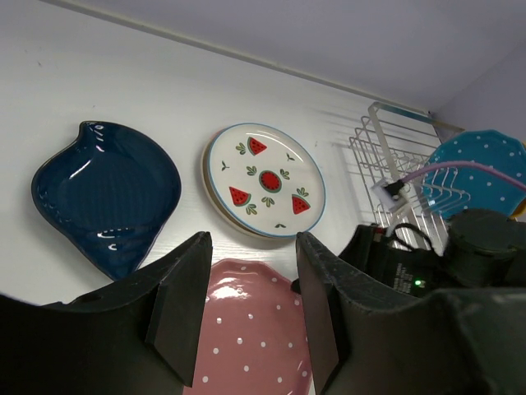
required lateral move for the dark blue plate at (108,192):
Left
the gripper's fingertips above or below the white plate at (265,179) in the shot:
Below
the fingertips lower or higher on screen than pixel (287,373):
Higher
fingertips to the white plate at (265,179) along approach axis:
26.4 cm
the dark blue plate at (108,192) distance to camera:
38.0 cm
